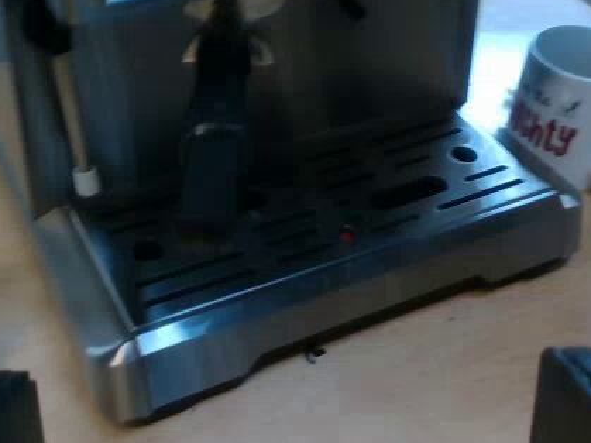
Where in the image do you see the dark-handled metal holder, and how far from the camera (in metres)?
(213,140), 0.322 metres

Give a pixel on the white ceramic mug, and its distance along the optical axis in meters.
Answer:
[580, 105], 0.586 meters

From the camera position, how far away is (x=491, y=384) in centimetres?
49.3

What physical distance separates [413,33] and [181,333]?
25.7 centimetres

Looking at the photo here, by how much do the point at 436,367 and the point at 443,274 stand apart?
0.055 metres

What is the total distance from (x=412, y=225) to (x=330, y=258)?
59mm

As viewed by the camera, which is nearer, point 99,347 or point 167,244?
point 99,347

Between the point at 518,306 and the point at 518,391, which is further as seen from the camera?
the point at 518,306

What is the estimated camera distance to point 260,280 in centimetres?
46.3

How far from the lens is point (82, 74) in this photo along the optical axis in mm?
440

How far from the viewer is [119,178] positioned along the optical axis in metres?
0.496

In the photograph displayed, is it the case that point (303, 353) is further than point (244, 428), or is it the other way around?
point (303, 353)

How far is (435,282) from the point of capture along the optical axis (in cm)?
51.0

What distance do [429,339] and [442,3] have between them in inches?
8.45

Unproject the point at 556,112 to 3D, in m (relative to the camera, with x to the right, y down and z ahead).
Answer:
(0.178, -0.075, 0.598)

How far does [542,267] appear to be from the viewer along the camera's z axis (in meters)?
0.573

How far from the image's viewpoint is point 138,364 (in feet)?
1.387

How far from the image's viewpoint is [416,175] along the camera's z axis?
54.4 centimetres

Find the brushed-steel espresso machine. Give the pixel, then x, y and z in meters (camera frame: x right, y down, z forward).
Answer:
[319,295], at (0.013, 0.040, 0.465)

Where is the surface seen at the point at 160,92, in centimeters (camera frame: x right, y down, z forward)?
(-7.5, -7.2, 47.4)
